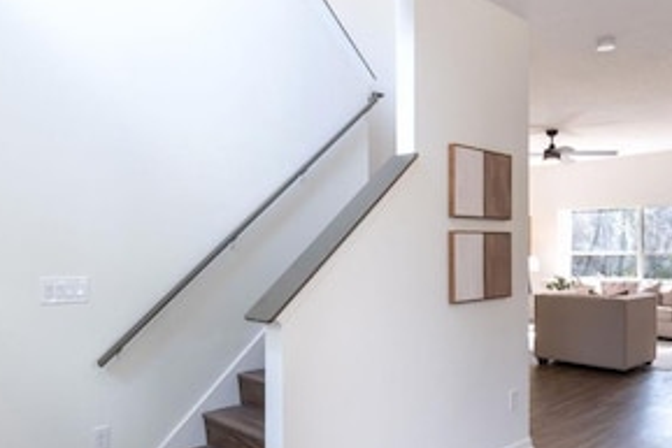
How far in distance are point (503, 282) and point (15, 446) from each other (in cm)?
268

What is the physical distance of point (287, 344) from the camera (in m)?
2.42

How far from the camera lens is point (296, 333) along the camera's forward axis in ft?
8.08

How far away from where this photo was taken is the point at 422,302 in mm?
3018

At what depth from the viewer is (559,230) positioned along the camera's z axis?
10.9 meters

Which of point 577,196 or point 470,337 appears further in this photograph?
point 577,196

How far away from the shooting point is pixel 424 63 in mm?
3096

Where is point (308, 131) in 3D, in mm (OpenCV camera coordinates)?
(-173, -587, 3915)

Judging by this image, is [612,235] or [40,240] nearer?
[40,240]

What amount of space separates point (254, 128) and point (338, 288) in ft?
4.61

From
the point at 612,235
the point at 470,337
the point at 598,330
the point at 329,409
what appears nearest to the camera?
the point at 329,409

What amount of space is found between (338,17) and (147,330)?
2.64 metres

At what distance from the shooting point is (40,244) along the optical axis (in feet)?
9.24

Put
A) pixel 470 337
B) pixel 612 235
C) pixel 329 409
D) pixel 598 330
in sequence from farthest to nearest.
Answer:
pixel 612 235, pixel 598 330, pixel 470 337, pixel 329 409

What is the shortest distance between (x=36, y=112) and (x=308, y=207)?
66.0 inches

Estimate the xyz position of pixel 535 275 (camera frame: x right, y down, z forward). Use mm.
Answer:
(3800, 1005, 11040)

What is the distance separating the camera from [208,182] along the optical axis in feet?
11.2

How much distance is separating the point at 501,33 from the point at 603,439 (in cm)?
277

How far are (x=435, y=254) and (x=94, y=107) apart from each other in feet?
6.13

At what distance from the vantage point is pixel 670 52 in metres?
4.41

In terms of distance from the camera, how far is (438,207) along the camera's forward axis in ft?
10.3

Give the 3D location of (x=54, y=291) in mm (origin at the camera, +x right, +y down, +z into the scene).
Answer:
(-1326, 331, 2838)

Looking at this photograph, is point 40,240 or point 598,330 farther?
point 598,330
